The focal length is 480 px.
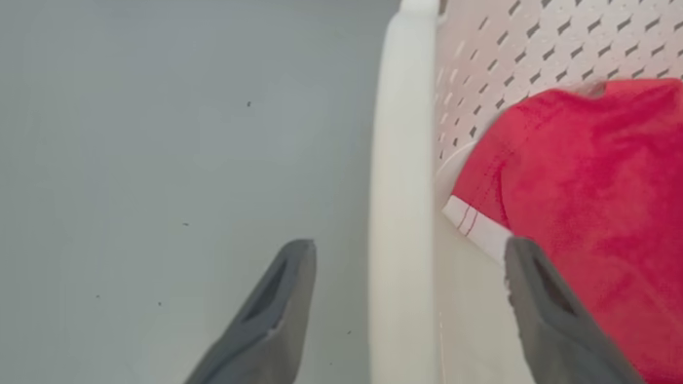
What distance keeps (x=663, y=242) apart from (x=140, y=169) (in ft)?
0.839

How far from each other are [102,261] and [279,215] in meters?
0.088

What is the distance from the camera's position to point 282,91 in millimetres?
275

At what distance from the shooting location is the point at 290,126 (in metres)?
0.270

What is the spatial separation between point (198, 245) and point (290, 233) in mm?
46

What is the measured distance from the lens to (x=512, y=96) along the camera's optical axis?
20.1cm

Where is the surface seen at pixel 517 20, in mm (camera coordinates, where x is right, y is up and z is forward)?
(64, 63, 171)

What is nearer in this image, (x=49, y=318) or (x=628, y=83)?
(x=628, y=83)

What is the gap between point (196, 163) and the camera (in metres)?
0.267

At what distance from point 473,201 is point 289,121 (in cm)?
11.9

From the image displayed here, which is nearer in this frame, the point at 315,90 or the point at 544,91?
the point at 544,91

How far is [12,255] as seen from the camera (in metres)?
0.258

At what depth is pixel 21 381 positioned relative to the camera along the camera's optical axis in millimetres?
242

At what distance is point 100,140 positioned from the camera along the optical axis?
0.893ft

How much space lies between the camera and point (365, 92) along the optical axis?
27.1cm

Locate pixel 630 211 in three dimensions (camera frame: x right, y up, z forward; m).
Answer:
(0.125, -0.008, 0.191)

